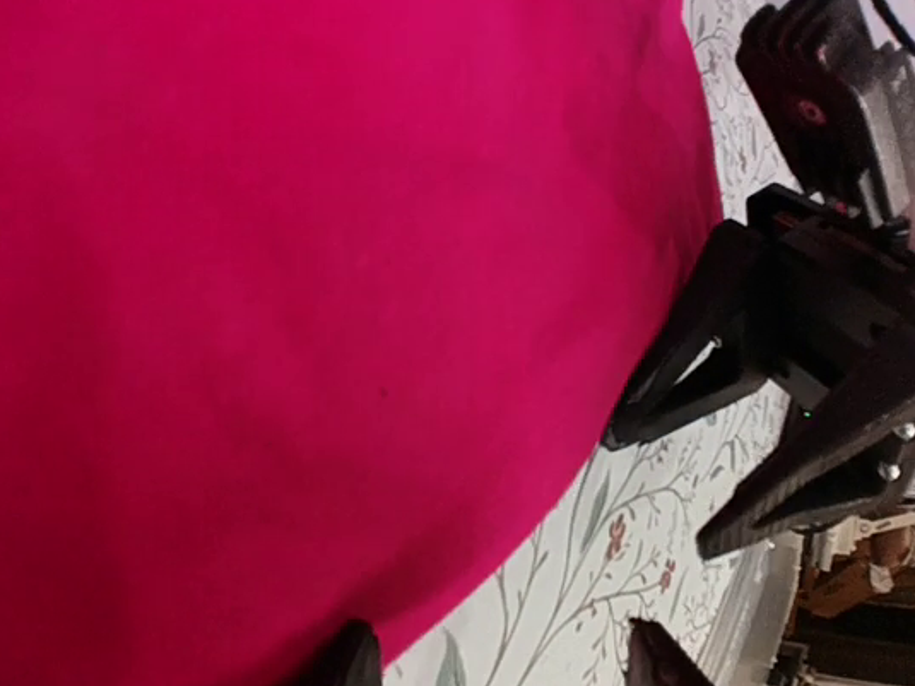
Question: Robot, how far are your fingertips from the pink fabric near x=330, y=231? Use cm. Digits only.
Answer: 7.6

